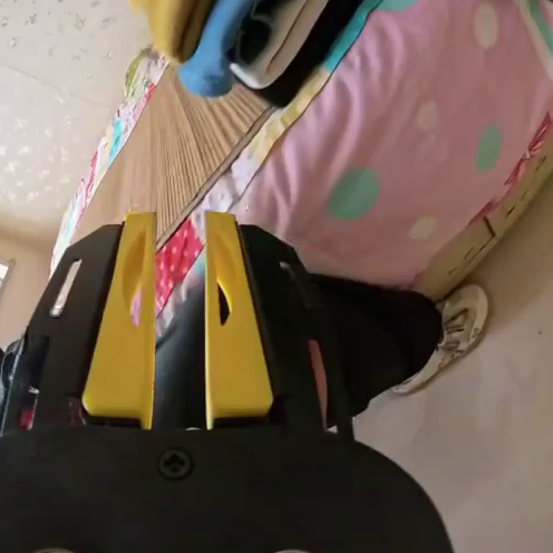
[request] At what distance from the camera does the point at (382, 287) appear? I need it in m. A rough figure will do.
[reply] 0.49 m
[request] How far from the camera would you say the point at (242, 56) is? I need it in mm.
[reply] 243 mm
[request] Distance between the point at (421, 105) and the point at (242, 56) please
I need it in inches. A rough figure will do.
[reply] 7 in
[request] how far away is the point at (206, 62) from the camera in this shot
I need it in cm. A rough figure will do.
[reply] 22 cm
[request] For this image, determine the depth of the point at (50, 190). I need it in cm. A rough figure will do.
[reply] 175 cm
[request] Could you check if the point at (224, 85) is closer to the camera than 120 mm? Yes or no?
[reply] No
